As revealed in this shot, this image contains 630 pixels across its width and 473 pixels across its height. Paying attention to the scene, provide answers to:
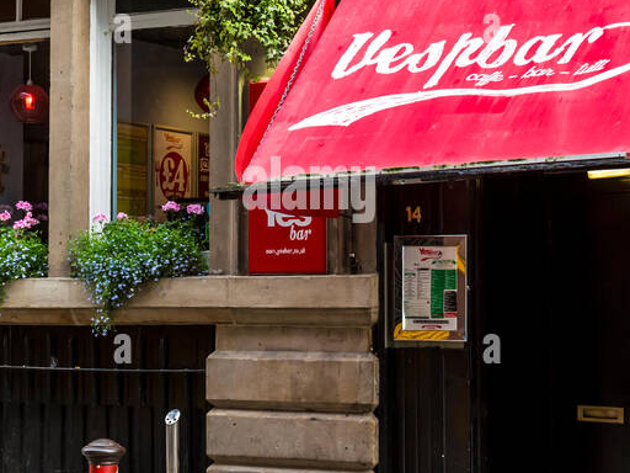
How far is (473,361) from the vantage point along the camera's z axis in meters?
10.1

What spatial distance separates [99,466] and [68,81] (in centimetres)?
401

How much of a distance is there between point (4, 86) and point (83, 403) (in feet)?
8.96

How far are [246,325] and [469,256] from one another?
1.68m

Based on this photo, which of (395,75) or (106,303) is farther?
(106,303)

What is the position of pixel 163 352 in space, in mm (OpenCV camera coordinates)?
(-1125, 861, 11099)

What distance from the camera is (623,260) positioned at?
1062 cm

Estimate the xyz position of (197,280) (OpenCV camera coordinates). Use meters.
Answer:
(-0.84, 0.31, 10.73)

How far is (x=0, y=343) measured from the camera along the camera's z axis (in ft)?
38.7

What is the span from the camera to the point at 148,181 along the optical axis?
38.2 ft

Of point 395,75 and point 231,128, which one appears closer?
point 395,75

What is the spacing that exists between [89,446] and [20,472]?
11.3ft

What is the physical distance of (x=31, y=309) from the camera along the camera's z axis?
37.4 feet

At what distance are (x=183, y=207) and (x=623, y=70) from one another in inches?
164

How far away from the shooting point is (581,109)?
8129 mm

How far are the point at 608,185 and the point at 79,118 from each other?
13.1ft

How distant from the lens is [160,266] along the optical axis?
10.9 m

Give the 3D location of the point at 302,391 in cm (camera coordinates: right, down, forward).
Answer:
(-9, 107, 1037)

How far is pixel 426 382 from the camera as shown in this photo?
1022 centimetres

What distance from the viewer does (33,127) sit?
12.0 meters
